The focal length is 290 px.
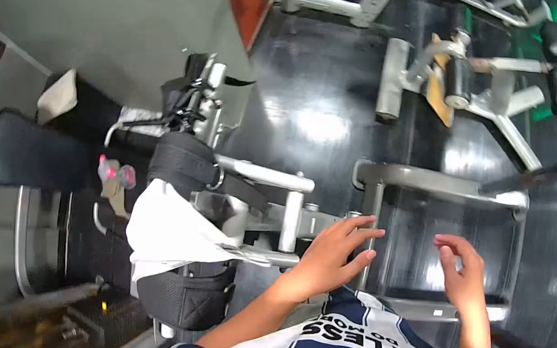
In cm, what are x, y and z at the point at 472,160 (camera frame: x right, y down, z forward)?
(108.5, -8.3, 133.6)

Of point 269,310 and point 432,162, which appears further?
point 432,162

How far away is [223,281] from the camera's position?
1.568 ft

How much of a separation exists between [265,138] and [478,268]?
49.24 inches

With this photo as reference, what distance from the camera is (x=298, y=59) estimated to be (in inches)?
60.02

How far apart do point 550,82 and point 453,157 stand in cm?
70.5

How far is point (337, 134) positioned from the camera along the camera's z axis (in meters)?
1.420

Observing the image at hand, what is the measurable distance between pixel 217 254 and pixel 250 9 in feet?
4.672

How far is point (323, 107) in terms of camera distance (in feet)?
4.861

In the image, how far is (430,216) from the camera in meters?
1.303

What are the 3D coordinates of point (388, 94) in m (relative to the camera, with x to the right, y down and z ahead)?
(0.566, -0.426, 1.380)

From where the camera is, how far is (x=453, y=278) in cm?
34.3

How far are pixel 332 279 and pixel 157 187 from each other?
0.310 metres

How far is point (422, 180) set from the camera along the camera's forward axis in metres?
1.252

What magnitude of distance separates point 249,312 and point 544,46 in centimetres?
148.6

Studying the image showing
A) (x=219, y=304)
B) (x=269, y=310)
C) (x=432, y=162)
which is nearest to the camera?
(x=269, y=310)

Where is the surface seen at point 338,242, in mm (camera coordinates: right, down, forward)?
(87, 102, 407)

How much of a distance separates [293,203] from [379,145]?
3.068ft

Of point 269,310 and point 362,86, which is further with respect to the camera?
point 362,86

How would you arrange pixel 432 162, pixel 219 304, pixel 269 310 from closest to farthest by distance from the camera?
pixel 269 310
pixel 219 304
pixel 432 162

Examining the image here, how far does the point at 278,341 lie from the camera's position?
0.930 ft

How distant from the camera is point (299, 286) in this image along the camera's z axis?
38.3 centimetres
